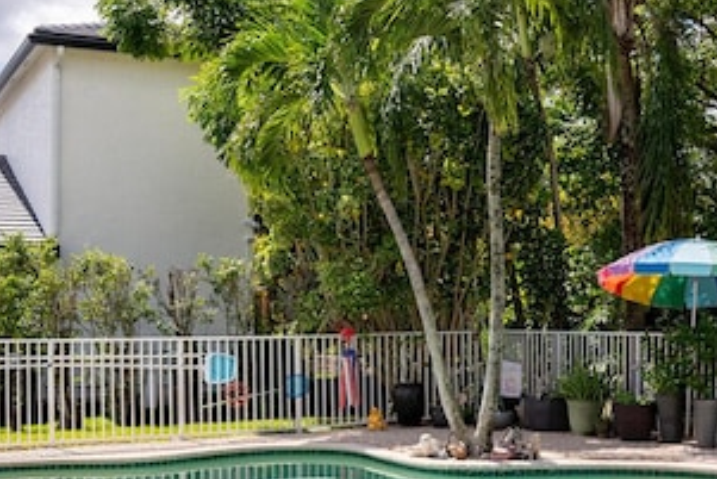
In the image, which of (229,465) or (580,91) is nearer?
(229,465)

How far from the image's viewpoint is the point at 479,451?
1172 cm

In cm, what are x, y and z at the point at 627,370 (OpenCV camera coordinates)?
(369, 179, 1345)

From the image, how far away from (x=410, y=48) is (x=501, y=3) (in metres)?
1.44

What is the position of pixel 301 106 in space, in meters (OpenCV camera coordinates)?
(-0.64, -1.54, 12.02)

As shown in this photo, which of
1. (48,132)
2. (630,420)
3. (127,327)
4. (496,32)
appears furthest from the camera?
(48,132)

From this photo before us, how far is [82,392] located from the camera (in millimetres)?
13829

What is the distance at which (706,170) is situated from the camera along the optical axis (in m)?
16.6

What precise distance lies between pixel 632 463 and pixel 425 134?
6460 mm

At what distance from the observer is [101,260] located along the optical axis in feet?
50.6

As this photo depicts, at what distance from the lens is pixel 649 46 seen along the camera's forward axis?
1450cm

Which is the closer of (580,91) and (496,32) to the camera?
(496,32)

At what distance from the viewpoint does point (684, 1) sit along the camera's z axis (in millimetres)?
15928

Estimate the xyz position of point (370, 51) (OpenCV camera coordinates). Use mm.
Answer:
(153, -2067, 11339)

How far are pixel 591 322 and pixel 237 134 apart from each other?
6083 mm

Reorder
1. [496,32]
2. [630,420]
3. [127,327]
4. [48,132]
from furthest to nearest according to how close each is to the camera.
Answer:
[48,132] → [127,327] → [630,420] → [496,32]

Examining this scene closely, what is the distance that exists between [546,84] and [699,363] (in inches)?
249

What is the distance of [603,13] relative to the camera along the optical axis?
42.7 ft

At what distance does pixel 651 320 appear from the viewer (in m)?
14.7

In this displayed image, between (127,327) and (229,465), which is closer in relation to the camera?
(229,465)

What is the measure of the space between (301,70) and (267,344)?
4.52 meters

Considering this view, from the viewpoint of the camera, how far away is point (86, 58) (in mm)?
18499

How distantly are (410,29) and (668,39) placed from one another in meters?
5.28
